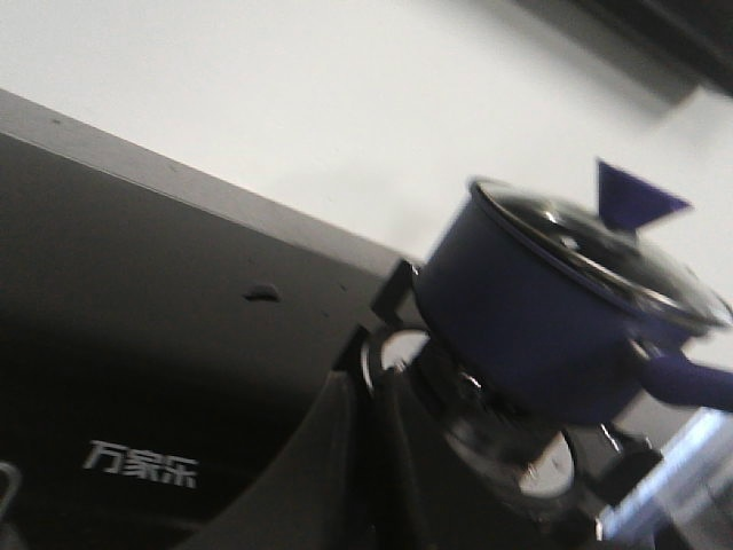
3D distance between the spot at pixel (221, 414) and the spot at pixel (606, 527) ... 9.8 inches
3D distance between the spot at pixel (578, 347) and the spot at pixel (255, 101) ... 14.7 inches
3D distance between the spot at pixel (671, 508) and the spot at pixel (472, 101) ... 15.3 inches
range to the spot at pixel (671, 508) ... 16.7 inches
estimated depth of the spot at pixel (606, 527) ... 14.0 inches
